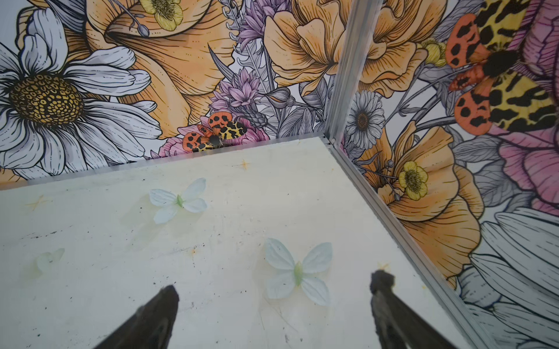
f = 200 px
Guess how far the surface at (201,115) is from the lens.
41.5 cm.

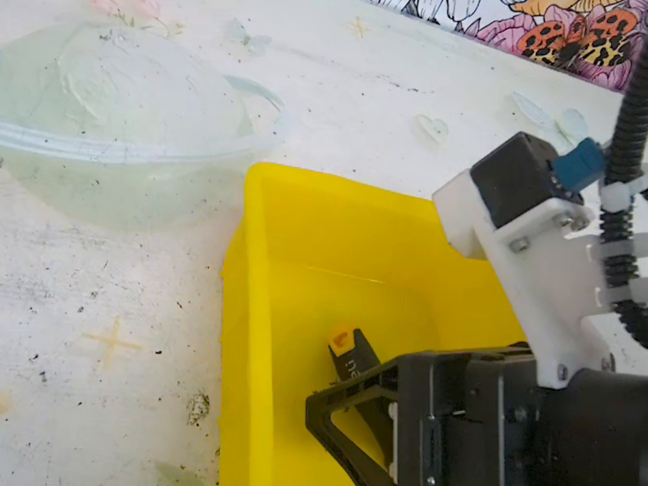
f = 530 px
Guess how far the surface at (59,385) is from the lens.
25.4 cm.

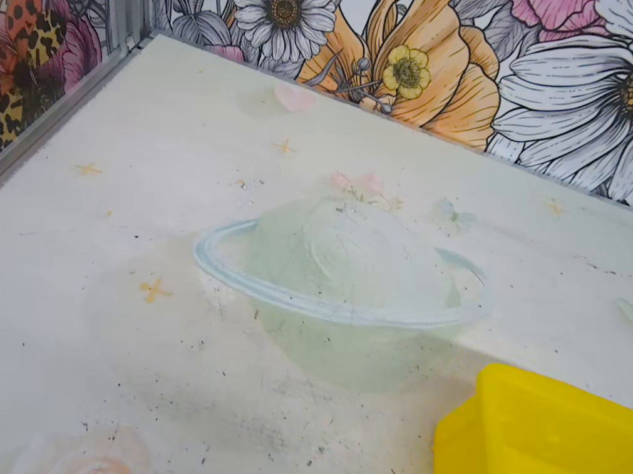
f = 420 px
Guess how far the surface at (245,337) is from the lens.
30.8 cm.

